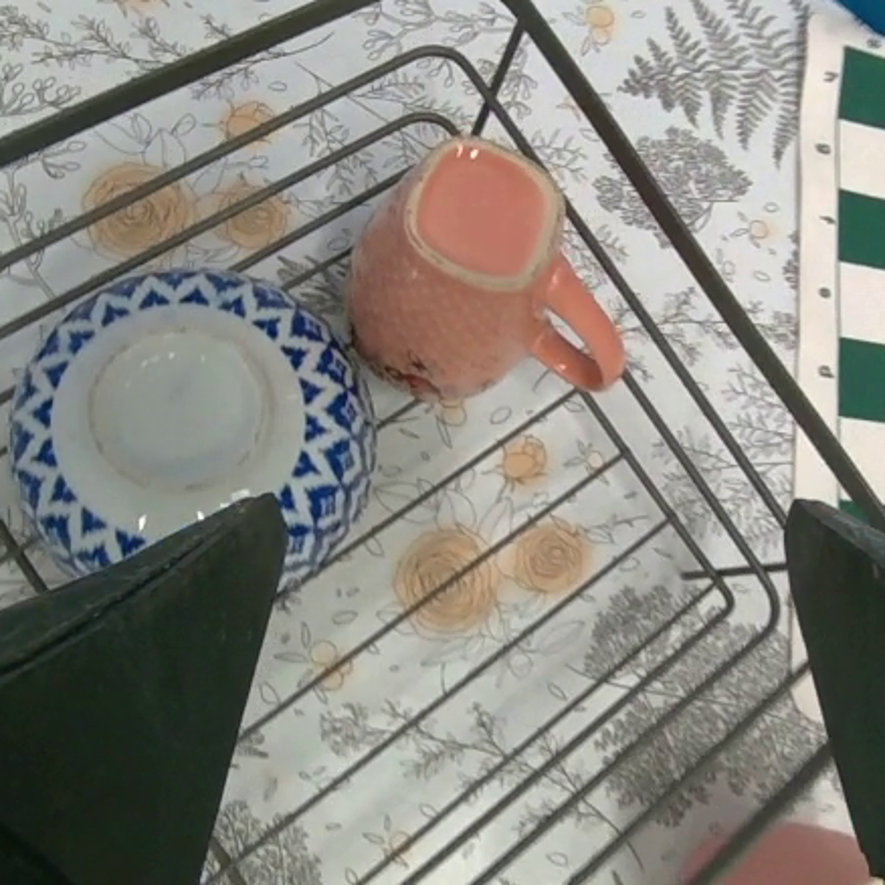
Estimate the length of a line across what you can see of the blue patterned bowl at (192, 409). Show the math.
Actual size ≈ 10.4 cm
Edge pixels: (10, 413), (371, 437)
Apparent size = sqrt((371 - 10)^2 + (437 - 413)^2) = 362 px
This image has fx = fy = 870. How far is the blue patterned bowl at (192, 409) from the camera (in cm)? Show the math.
Distance from the camera = focal length * actual size / apparent size = 870 * 10.4 / 362 = 25.0 cm
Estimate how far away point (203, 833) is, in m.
0.116
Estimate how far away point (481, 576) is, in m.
0.333
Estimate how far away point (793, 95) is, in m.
0.417
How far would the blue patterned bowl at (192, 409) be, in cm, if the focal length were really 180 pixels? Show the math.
Distance from the camera = focal length * actual size / apparent size = 180 * 10.4 / 362 = 5.2 cm
